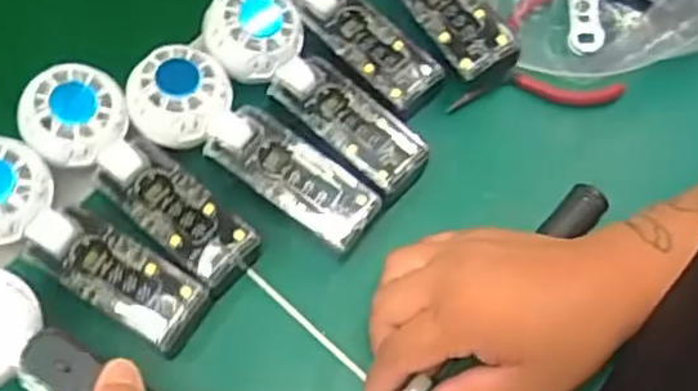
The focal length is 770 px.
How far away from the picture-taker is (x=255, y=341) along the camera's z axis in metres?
0.455

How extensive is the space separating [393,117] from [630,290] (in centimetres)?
18.3

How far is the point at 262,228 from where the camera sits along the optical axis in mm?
471

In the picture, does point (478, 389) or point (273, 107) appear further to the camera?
point (273, 107)

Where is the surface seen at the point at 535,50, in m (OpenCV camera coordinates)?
(0.128, -0.100, 0.530)

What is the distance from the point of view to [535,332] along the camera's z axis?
392 millimetres

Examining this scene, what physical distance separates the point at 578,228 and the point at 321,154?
0.167 metres

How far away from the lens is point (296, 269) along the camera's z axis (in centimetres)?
47.4

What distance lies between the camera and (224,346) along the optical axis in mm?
452

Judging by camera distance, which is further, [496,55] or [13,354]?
[496,55]

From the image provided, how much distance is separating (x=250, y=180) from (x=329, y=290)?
83mm

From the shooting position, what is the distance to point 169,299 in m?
0.438

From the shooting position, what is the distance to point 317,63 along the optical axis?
502 mm

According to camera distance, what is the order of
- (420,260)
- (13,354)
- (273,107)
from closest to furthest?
(13,354) < (420,260) < (273,107)

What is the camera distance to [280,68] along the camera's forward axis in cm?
49.9

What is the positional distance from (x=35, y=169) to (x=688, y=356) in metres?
0.373

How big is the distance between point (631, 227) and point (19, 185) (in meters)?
0.345

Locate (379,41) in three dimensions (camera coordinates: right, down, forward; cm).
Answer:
(2.0, -10.4, 51.7)

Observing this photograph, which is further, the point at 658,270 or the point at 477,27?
the point at 477,27

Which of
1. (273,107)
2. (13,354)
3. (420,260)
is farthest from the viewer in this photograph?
(273,107)

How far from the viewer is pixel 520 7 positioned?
1.818 feet

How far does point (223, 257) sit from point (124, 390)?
114mm

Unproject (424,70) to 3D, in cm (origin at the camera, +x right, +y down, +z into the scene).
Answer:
(5.0, -8.3, 50.7)
